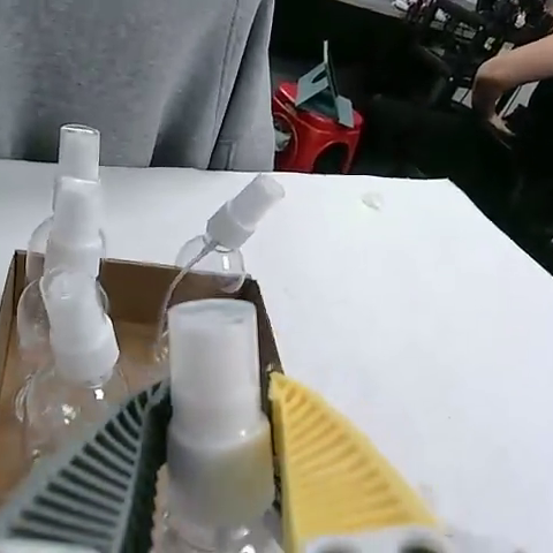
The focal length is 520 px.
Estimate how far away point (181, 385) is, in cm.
11.0
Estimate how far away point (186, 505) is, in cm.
11.6
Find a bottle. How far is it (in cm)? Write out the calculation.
Position in the image: (219, 446)
Opposite edges: (169, 423), (268, 426)
Size in pixels = sqrt((268 - 169)^2 + (426 - 423)^2) = 99 px
Real size ≈ 2.1 cm
Distance from the camera = focal length * real size / size in pixels = 520 * 2.1 / 99 = 11.0 cm
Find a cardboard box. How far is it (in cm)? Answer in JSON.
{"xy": [135, 287], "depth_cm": 34.6}
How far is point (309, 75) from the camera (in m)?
1.695
